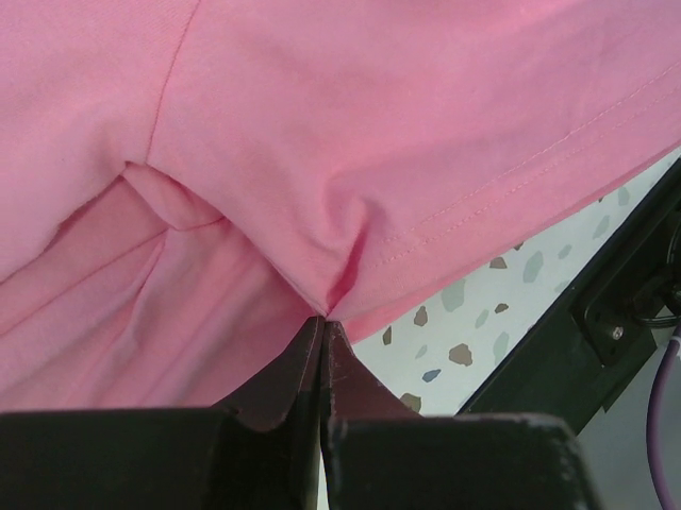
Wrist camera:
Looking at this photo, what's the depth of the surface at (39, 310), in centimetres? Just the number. 12.9
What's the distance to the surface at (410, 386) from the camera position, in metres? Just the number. 0.221
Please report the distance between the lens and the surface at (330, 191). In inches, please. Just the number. 5.9
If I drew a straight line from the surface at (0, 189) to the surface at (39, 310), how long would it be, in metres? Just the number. 0.039
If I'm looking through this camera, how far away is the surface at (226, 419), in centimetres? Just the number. 3.6
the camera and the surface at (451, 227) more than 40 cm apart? no
